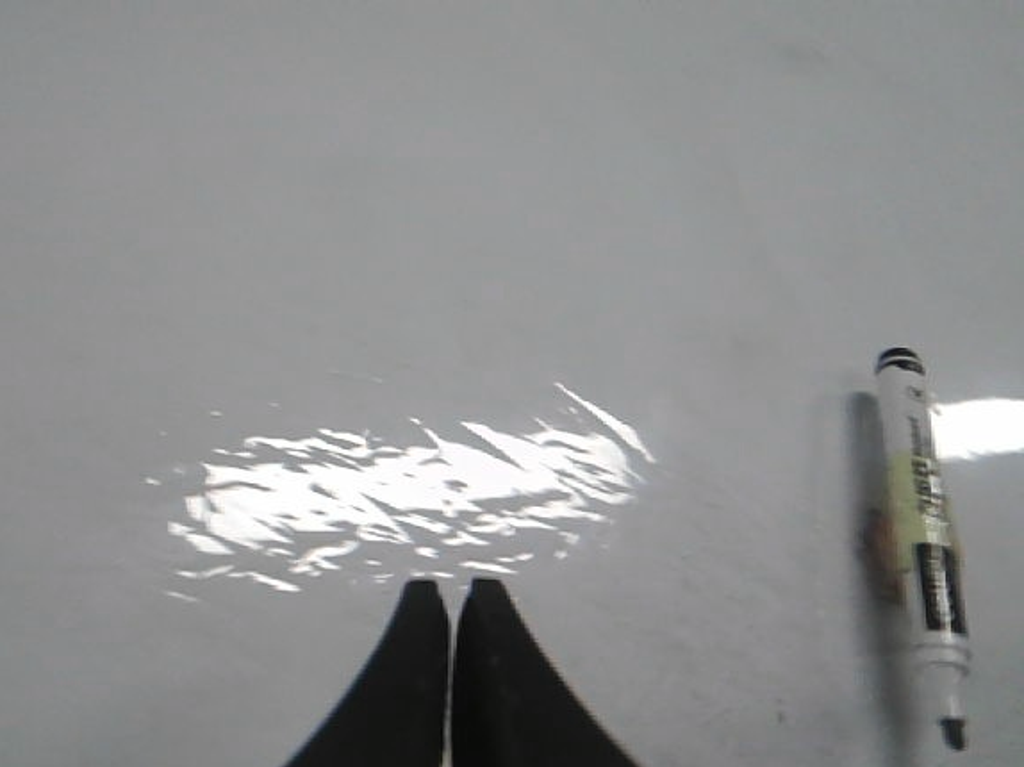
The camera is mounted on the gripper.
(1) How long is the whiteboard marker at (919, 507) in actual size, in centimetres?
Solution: 13 cm
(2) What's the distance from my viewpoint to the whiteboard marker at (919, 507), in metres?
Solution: 0.28 m
